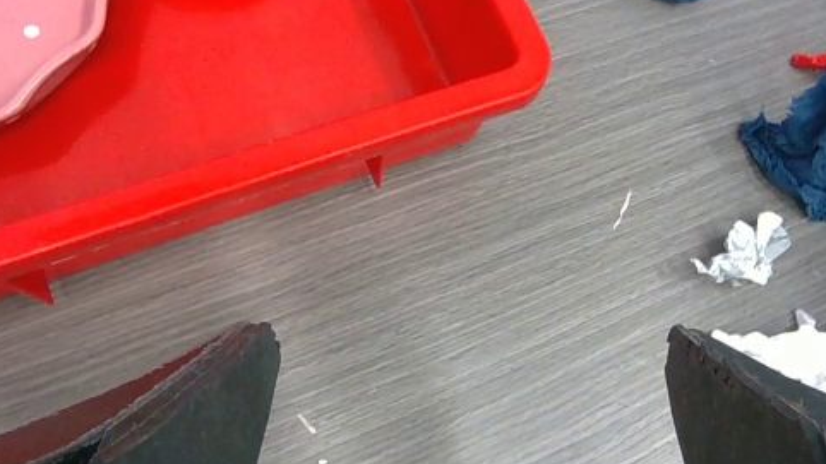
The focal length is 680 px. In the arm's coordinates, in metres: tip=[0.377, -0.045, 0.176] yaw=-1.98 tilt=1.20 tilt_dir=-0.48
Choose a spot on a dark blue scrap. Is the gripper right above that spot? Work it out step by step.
Dark blue scrap: pixel (804, 151)
Spot straight below the gripper: (411, 408)
Error right in the image ≈ 0.199 m
Error up in the image ≈ 0.131 m
Image right, in the arm's axes = (cos(yaw), sin(yaw)) = (cos(-1.98), sin(-1.98)) = (-0.398, -0.917)
Image up, in the arm's axes = (-sin(yaw), cos(yaw)) = (0.917, -0.398)
Move = error right * image right + error up * image up = 0.199 * (-0.398, -0.917) + 0.131 * (0.917, -0.398) = (0.041, -0.235) m
New position = tip + move = (0.377, -0.045) + (0.041, -0.235) = (0.418, -0.280) m
Distance to move = sqrt(0.041^2 + (-0.235)^2) = 0.239 m
Lined up (within 0.02 m)? 0.239 >= 0.02, so no
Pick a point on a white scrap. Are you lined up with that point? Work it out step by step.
White scrap: pixel (751, 249)
Spot straight below the gripper: (411, 408)
Error right in the image ≈ 0.165 m
Error up in the image ≈ 0.078 m
Image right, in the arm's axes = (cos(yaw), sin(yaw)) = (cos(-1.98), sin(-1.98)) = (-0.398, -0.917)
Image up, in the arm's axes = (-sin(yaw), cos(yaw)) = (0.917, -0.398)
Move = error right * image right + error up * image up = 0.165 * (-0.398, -0.917) + 0.078 * (0.917, -0.398) = (0.006, -0.182) m
New position = tip + move = (0.377, -0.045) + (0.006, -0.182) = (0.383, -0.227) m
Distance to move = sqrt(0.006^2 + (-0.182)^2) = 0.182 m
Lined up (within 0.02 m)? 0.182 >= 0.02, so no
